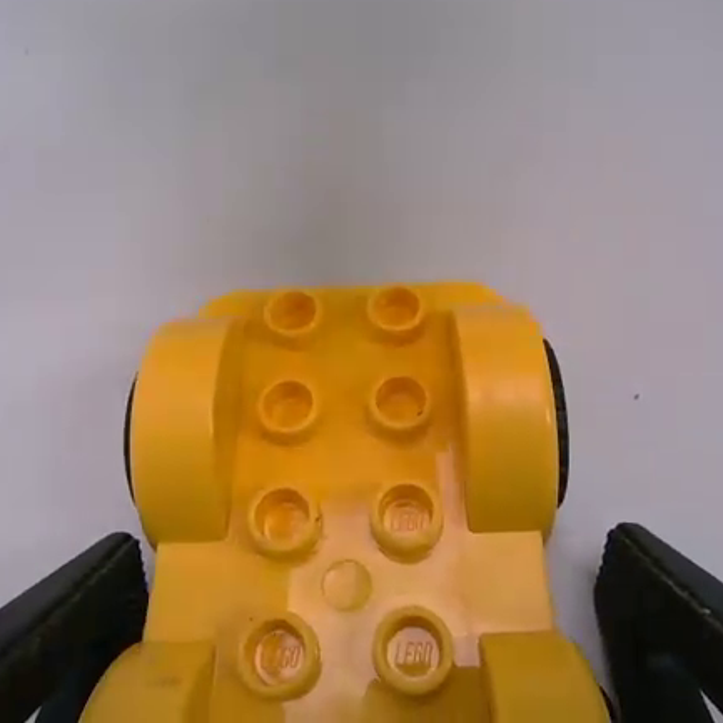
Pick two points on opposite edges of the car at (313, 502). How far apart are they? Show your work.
Real size ≈ 5.0 cm
Edges: (134, 502), (558, 502)
Apparent size = 558 - 134 = 424 px
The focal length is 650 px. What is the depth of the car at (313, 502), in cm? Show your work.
Depth = focal length × real size / apparent size = 650 × 5.0 / 424 = 7.7 cm
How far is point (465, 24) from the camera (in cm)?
17.9
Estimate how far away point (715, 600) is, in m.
0.069
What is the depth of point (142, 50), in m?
0.179
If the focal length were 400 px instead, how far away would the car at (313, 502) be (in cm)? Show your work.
Depth = focal length × real size / apparent size = 400 × 5.0 / 424 = 4.7 cm
